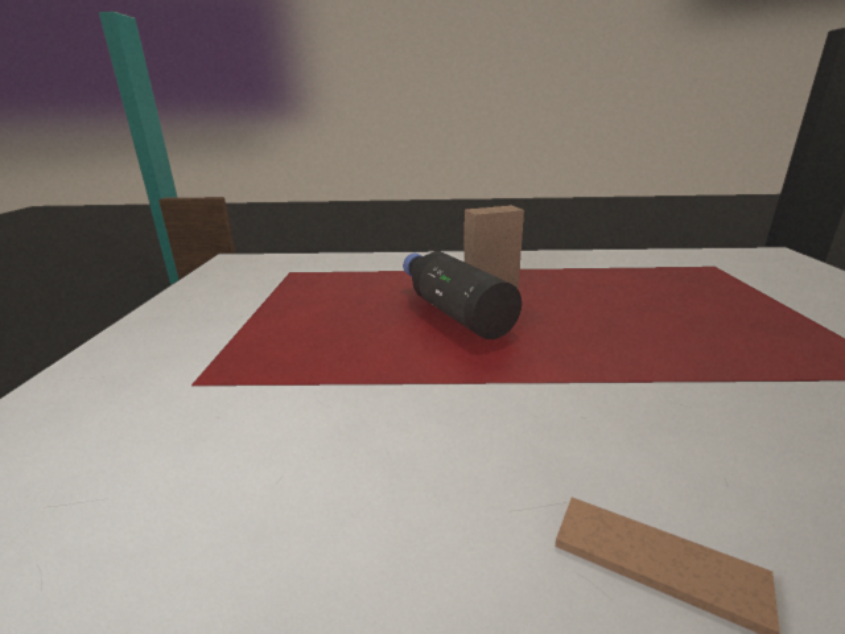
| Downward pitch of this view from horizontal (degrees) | 24 deg |
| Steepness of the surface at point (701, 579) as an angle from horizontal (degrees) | 0 deg |
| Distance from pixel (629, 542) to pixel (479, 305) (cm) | 23.9 centimeters |
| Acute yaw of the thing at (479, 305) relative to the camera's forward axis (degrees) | 28 deg |
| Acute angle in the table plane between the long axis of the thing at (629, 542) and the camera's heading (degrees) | 59 deg |
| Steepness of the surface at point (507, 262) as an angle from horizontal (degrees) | 90 deg |
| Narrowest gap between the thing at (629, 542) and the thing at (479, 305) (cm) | 20.1 centimeters |
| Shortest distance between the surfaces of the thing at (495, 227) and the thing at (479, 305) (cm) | 1.5 centimeters |
